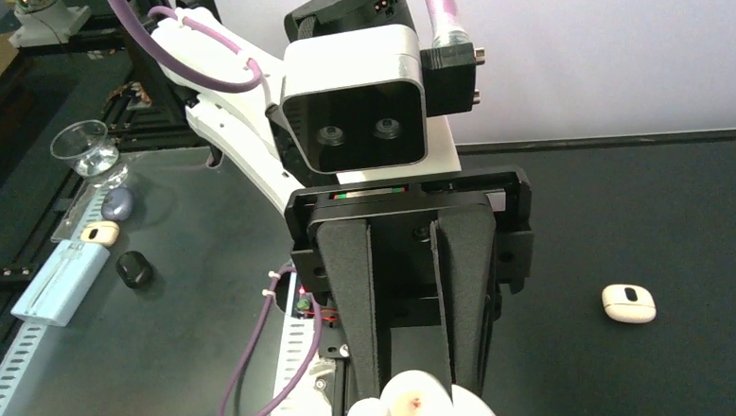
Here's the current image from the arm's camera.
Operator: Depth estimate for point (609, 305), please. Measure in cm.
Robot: 48.1 cm from the camera.
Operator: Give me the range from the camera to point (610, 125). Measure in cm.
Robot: 72.4 cm or so.
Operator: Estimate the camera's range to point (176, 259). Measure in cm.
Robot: About 59.6 cm from the camera.
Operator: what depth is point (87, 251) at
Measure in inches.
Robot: 23.0 in from the camera.
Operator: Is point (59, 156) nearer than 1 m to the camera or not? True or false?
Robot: True
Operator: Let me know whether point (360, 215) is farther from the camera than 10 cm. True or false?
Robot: True
